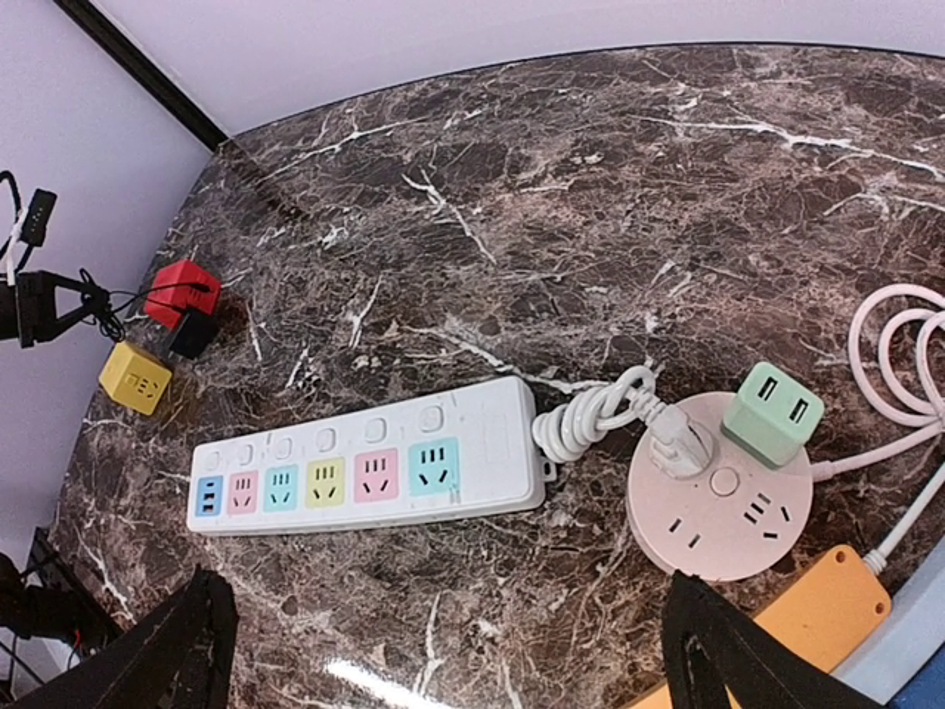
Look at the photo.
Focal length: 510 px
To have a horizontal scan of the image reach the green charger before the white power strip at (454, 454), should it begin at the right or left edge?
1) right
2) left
1) right
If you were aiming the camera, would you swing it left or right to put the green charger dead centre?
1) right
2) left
1) right
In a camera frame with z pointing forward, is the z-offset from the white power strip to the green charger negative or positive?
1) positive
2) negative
2) negative
